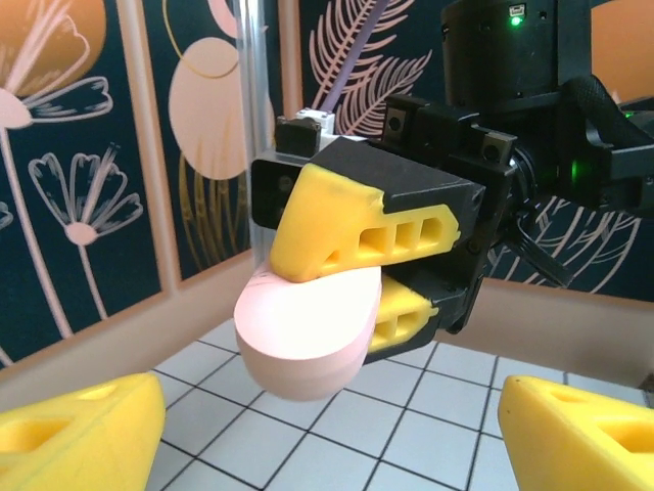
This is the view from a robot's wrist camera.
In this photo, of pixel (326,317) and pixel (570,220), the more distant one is pixel (570,220).
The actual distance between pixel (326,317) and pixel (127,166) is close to 23.0 in.
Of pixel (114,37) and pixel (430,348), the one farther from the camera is pixel (430,348).
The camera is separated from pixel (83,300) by 22.1 in.
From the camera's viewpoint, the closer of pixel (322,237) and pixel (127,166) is pixel (322,237).
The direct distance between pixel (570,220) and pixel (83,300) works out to 29.1 in.
